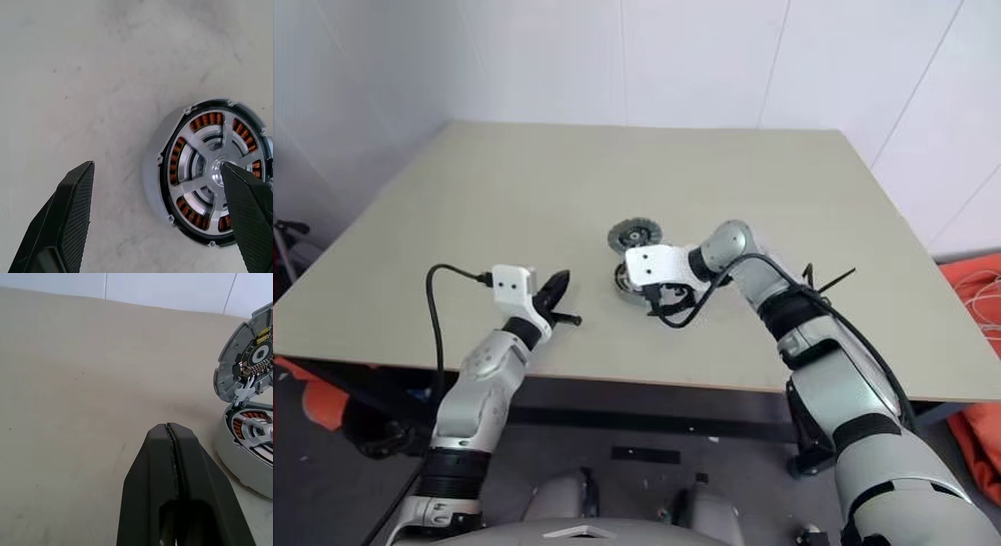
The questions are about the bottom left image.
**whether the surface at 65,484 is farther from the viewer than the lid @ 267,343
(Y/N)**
N.

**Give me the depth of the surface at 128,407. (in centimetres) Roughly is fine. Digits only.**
22

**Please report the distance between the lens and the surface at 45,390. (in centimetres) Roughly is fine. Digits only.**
22

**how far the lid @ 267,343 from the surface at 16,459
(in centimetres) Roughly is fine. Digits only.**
20

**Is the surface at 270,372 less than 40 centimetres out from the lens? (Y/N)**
Y.

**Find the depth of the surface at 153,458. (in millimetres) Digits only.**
68

